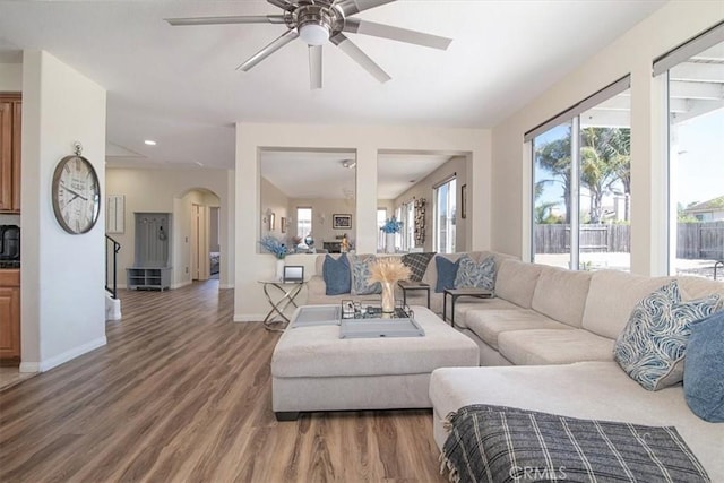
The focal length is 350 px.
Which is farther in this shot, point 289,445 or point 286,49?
point 286,49

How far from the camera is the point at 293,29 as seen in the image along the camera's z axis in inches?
80.7

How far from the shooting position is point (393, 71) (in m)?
3.24

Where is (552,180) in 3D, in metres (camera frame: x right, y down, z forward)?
(2.07, -0.66, 3.75)

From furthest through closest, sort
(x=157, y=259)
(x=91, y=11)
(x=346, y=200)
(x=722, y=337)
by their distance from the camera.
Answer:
(x=346, y=200), (x=157, y=259), (x=91, y=11), (x=722, y=337)

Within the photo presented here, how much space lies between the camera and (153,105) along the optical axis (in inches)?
161

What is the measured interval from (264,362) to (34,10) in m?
3.13

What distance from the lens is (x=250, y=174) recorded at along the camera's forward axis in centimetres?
469

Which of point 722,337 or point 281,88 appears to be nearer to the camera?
point 722,337

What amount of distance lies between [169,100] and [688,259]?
495 cm

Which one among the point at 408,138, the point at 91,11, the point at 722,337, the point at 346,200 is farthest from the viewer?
the point at 346,200

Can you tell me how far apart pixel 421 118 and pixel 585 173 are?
2.03m

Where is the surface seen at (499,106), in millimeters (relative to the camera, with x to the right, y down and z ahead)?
(1626, -1592, 4090)

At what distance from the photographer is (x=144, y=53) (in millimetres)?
2918

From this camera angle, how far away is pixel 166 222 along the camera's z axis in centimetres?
772

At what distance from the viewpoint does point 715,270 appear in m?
2.15

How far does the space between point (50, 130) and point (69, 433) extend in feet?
8.16

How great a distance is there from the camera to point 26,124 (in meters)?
2.87

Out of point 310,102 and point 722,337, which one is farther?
point 310,102

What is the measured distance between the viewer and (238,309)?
4.71 m

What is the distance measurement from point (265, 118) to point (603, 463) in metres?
4.60

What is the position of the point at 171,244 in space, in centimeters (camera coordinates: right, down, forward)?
(-422, 8, 765)

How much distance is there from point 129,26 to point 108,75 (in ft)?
3.46
